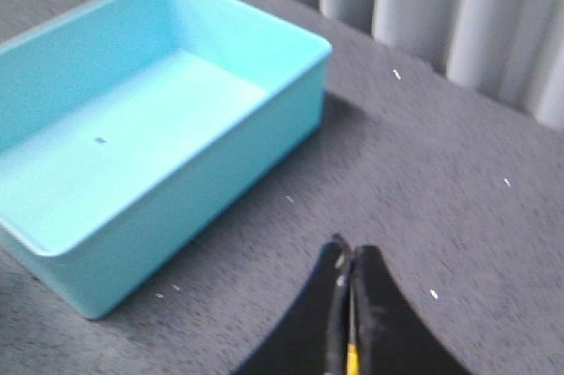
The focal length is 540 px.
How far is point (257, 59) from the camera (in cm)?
61.2
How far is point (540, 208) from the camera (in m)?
0.537
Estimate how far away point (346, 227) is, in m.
0.505
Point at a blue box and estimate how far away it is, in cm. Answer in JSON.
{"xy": [157, 98], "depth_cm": 61.7}
